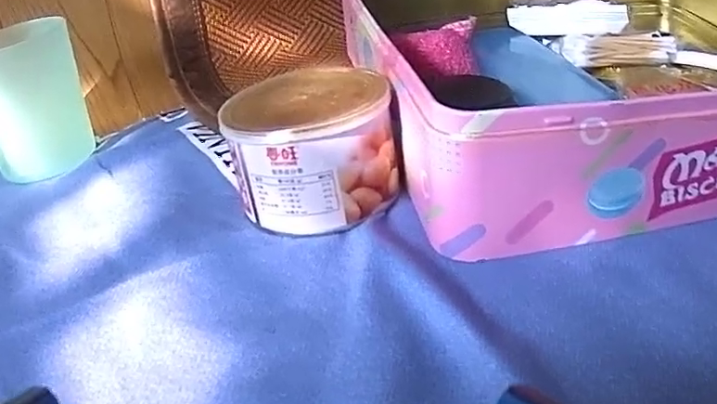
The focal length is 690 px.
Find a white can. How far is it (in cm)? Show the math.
Pixel: (315, 161)
Edge pixels: (232, 157), (393, 145)
Apparent size = sqrt((393 - 232)**2 + (157 - 145)**2) = 161 px
True size ~ 7.6 cm
Distance = focal length * true size / apparent size = 690 * 7.6 / 161 = 32.6 cm
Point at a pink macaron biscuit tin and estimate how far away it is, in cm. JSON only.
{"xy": [670, 174], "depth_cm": 27.2}
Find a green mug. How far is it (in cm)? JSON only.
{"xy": [19, 100], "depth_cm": 43.0}
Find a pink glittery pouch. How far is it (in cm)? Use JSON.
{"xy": [436, 45], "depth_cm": 37.9}
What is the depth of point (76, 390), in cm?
26.5
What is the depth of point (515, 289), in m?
0.275
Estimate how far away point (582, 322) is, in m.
0.251
